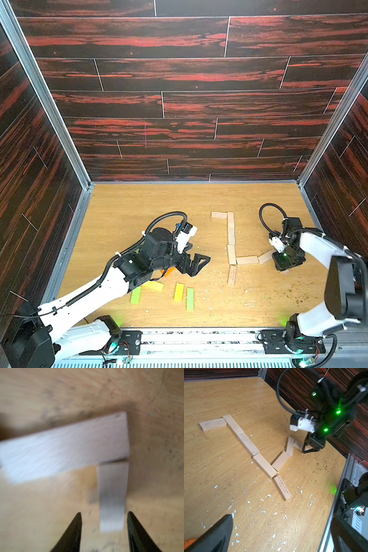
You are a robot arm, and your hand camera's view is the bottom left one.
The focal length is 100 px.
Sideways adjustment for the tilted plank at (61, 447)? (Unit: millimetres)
28 millimetres to the left

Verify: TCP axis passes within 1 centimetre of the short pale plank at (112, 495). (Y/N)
N

